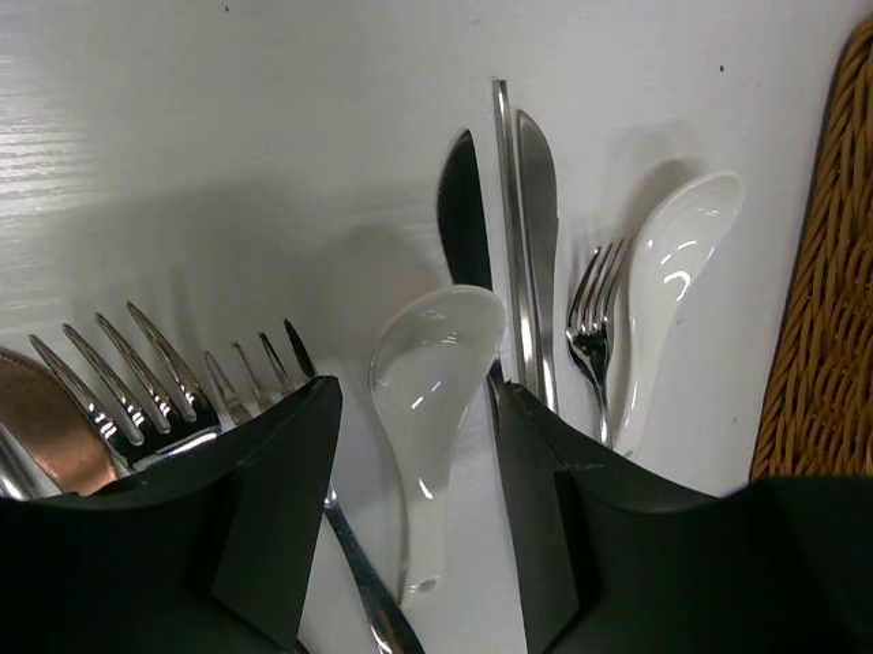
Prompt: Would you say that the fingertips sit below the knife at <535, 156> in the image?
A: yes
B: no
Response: A

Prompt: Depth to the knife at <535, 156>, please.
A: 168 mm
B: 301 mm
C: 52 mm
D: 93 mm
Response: A

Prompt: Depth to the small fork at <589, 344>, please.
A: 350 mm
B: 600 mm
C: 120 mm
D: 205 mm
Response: D

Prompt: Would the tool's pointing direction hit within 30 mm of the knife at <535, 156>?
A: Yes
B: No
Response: B

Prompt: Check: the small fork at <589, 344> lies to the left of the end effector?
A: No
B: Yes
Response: A

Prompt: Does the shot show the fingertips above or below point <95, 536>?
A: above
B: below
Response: A

